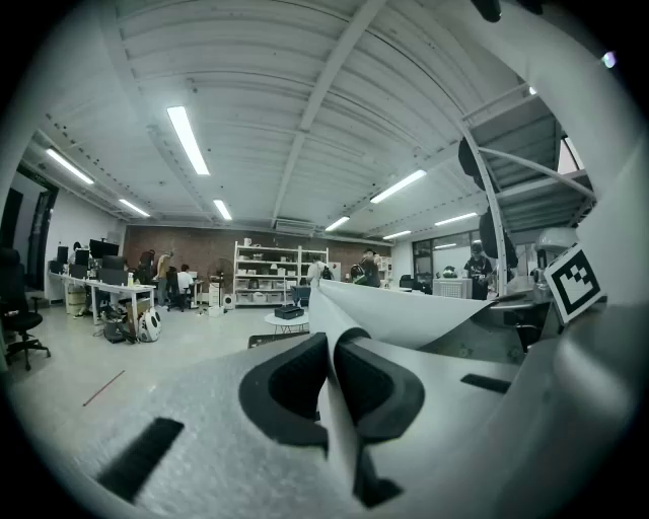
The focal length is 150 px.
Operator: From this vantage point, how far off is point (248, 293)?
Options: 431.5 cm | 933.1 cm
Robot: 431.5 cm
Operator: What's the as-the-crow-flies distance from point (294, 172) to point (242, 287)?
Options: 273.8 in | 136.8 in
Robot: 136.8 in
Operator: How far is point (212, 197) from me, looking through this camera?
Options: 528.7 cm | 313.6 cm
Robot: 313.6 cm
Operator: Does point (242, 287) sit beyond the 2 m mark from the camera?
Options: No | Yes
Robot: Yes
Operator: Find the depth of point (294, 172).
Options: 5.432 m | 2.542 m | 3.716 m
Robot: 2.542 m
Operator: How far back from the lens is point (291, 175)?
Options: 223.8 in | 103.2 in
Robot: 103.2 in
